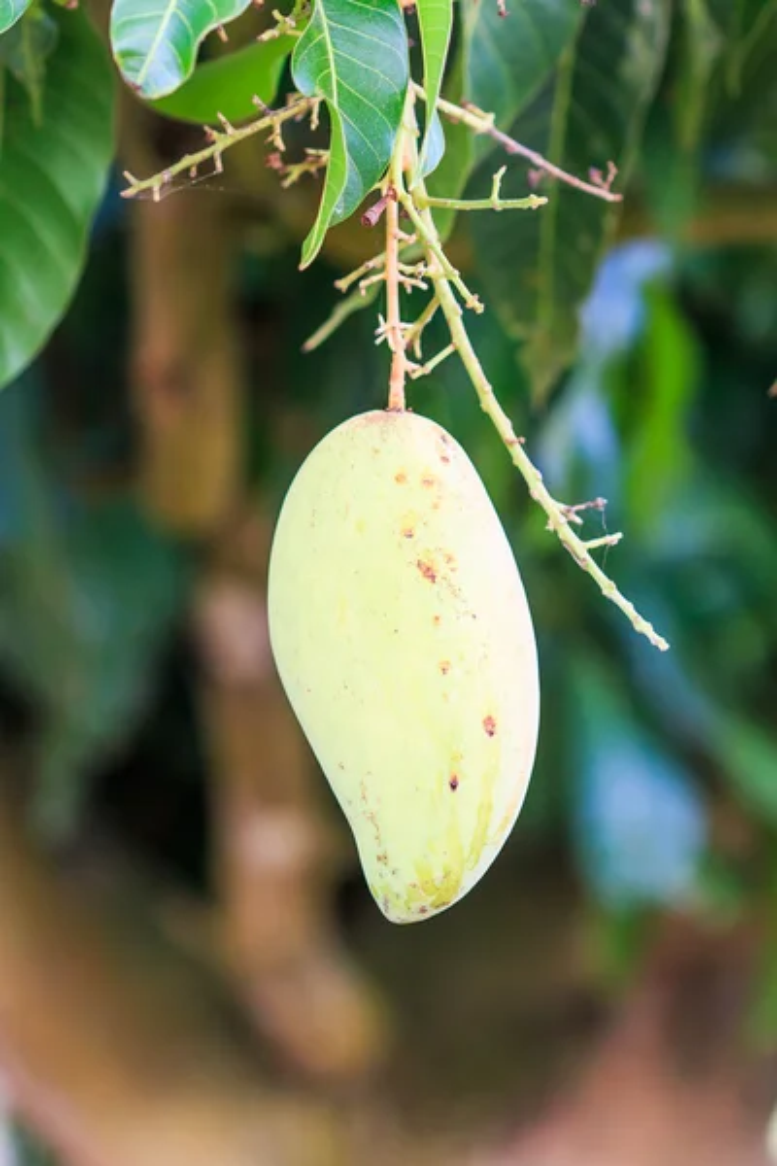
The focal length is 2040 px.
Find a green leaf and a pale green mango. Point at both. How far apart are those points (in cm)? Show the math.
Green leaf: pixel (230, 84), depth ≈ 63.4 cm
Pale green mango: pixel (408, 653), depth ≈ 52.8 cm
Offset in the image plane ≈ 18.2 cm
Depth offset = 63.4 - 52.8 = 10.6 cm
Straight-line distance = sqrt(offset in the image plane^2 + depth offset^2) = sqrt(18.2^2 + 10.6^2) = 21.1 cm
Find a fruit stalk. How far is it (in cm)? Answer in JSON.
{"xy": [488, 393], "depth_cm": 54.2}
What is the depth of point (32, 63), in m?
0.656
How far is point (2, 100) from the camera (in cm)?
68.4
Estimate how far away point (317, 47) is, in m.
0.519
